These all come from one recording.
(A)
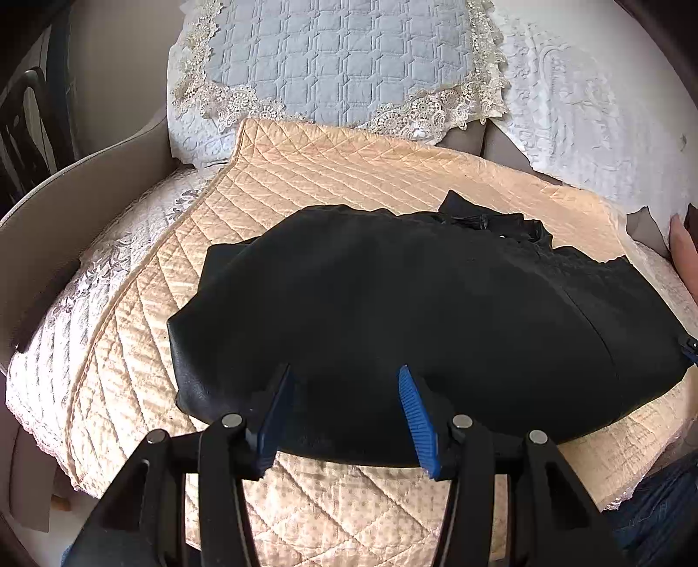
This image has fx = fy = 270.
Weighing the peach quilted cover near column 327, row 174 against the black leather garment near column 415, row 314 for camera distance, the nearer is the black leather garment.
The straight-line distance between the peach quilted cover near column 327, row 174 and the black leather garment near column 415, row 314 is 310 mm.
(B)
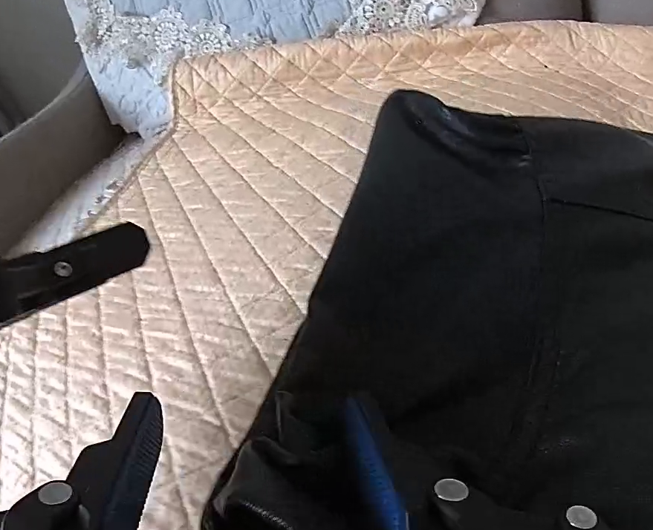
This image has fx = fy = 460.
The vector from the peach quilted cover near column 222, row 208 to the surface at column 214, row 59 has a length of 262 mm.
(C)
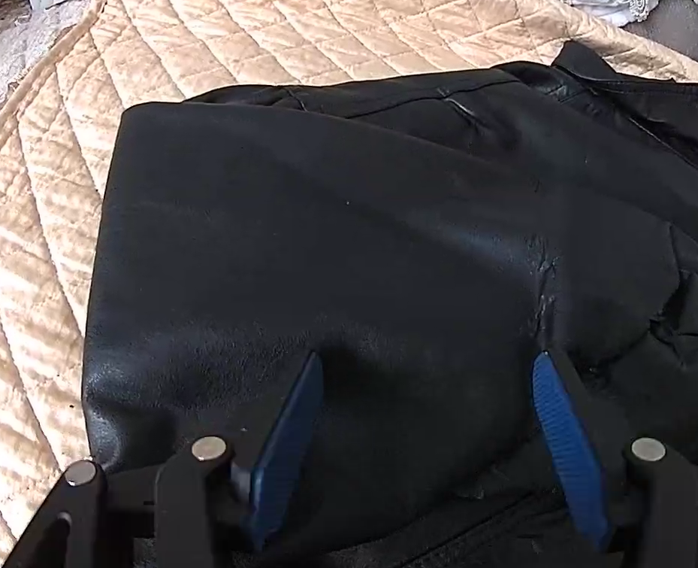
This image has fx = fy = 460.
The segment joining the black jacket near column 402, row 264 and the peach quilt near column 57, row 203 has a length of 150 mm.
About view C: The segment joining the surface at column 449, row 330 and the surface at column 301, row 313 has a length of 47 mm.
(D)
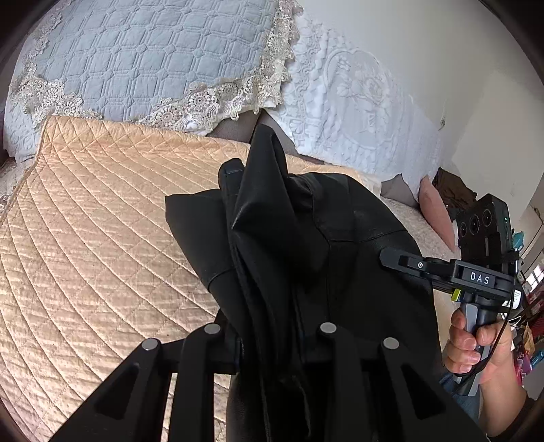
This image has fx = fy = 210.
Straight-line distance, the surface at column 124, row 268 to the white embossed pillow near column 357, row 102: 733 mm.
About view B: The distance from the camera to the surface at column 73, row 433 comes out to 217 mm.
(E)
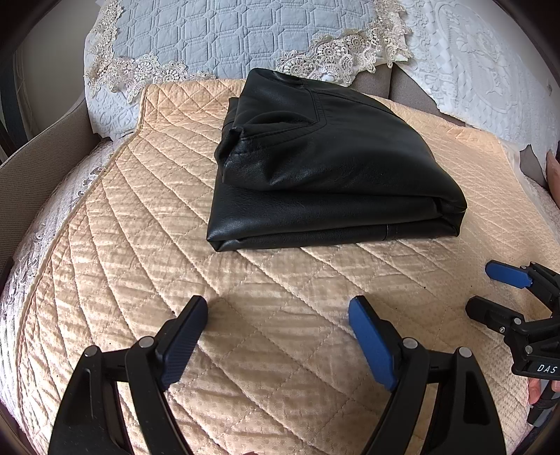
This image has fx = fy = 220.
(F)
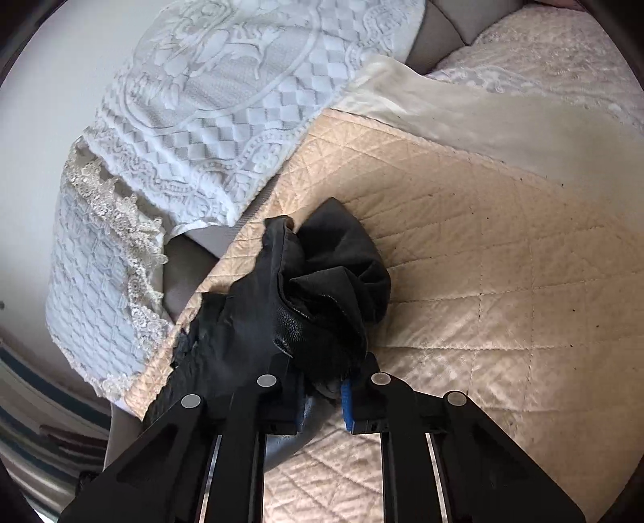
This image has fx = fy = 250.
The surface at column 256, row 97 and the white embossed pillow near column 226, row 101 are 49 mm apart.
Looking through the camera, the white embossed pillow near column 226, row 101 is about 297 mm away.
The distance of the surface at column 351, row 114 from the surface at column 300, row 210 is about 144 mm.
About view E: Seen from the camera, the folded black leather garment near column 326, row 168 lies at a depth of 110 mm.
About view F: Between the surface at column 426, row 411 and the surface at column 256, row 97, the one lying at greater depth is the surface at column 256, row 97.
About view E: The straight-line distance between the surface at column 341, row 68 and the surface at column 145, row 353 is 456 mm.
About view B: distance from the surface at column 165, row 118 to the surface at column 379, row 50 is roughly 337 mm
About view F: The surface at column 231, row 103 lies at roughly 299 mm from the camera.
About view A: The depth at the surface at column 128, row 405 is 125 mm.
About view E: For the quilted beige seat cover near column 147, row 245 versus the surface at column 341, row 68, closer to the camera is the quilted beige seat cover near column 147, row 245.
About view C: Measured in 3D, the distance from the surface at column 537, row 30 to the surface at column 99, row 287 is 306 mm.
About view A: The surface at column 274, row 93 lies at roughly 399 mm from the camera.
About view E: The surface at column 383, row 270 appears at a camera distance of 132 mm.
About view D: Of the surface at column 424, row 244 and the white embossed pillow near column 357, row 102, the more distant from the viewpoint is the surface at column 424, row 244.
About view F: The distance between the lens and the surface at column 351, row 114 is 254 mm.
